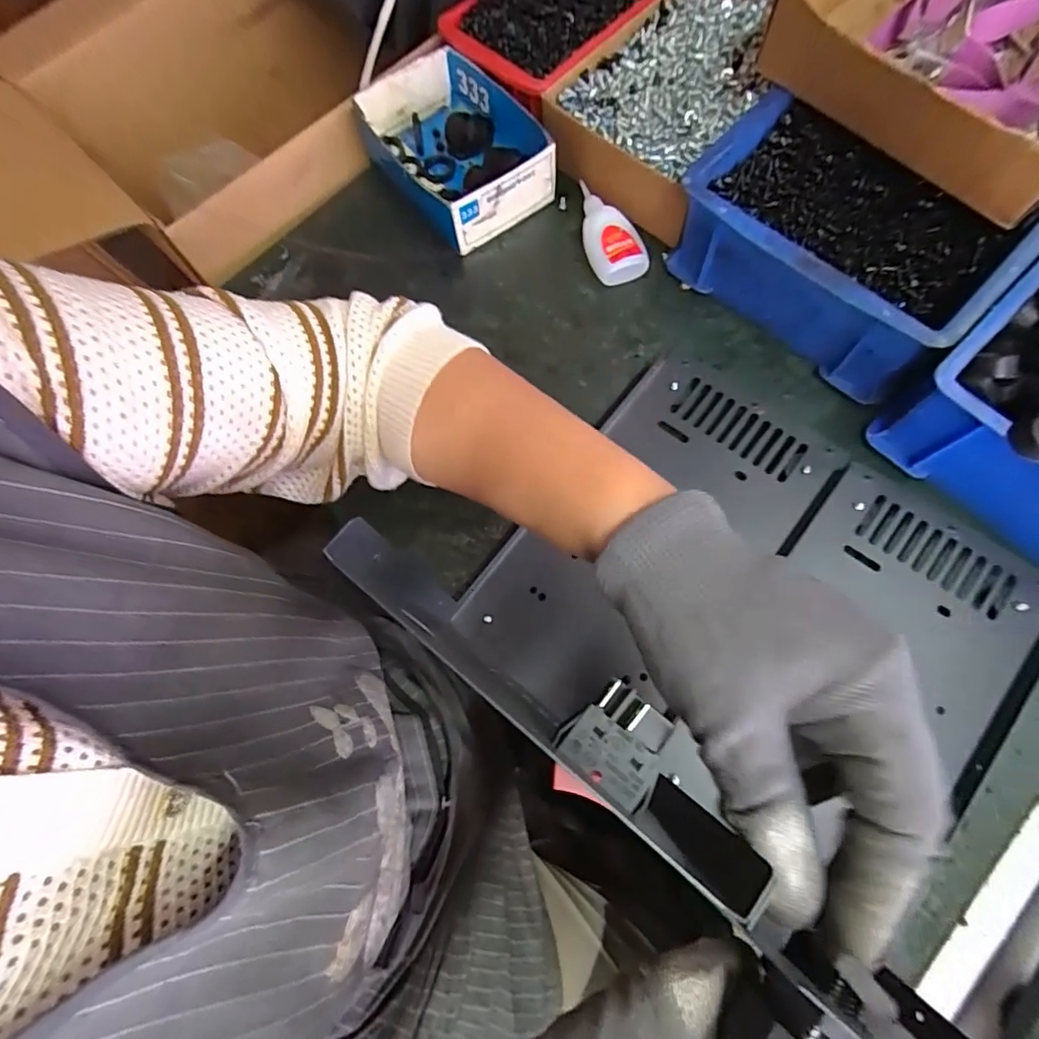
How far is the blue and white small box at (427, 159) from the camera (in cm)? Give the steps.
Edges: (389, 73), (526, 219)
Actual size ≈ 17.4 cm
Size in the image = √((526 - 389)² + (219 - 73)²) = 200 px
Focal length ≈ 530 px
Depth = focal length × actual size / size in the image = 530 × 17.4 / 200 = 46.1 cm
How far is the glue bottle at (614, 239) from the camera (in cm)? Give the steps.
Edges: (582, 180), (625, 283)
Actual size ≈ 9.4 cm
Size in the image = √((625 - 582)² + (283 - 180)²) = 112 px
Depth = focal length × actual size / size in the image = 530 × 9.4 / 112 = 44.5 cm
